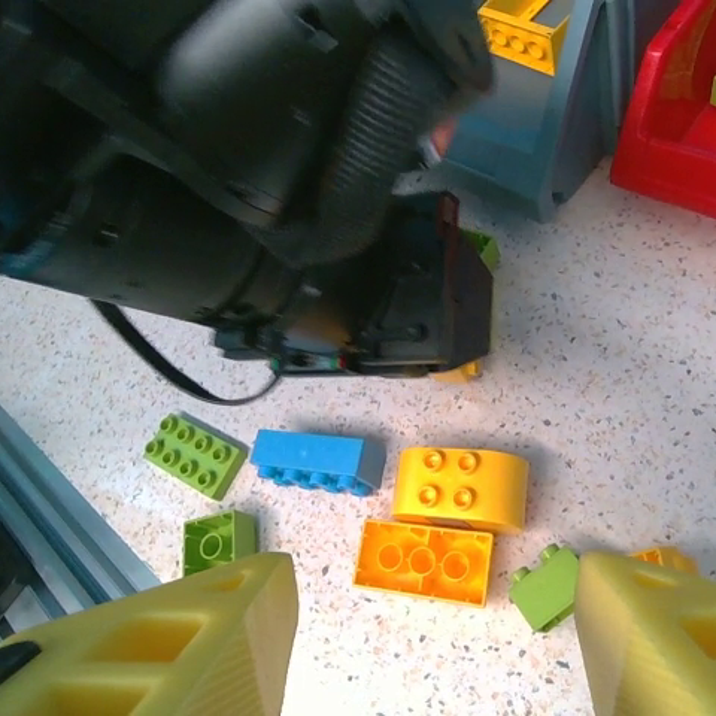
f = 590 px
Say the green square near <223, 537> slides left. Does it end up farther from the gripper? Yep.
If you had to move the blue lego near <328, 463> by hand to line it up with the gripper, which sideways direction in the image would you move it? Right.
